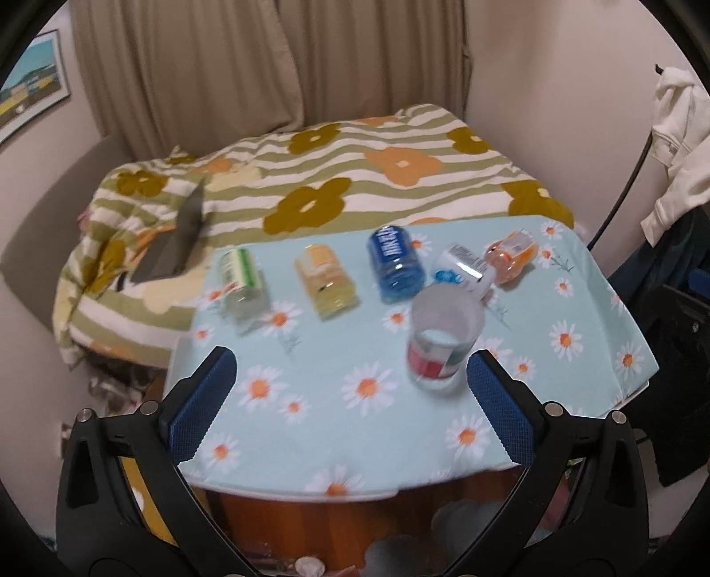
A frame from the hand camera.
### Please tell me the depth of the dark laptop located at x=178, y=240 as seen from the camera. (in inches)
25.0 inches.

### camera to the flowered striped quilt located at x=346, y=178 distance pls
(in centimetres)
85.9 centimetres.

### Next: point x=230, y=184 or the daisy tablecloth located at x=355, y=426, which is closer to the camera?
The daisy tablecloth located at x=355, y=426.

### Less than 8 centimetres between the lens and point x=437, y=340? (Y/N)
N.

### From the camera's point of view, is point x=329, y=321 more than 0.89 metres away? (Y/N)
N.

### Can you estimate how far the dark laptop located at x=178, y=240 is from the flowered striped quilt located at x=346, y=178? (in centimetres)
55.5 centimetres.

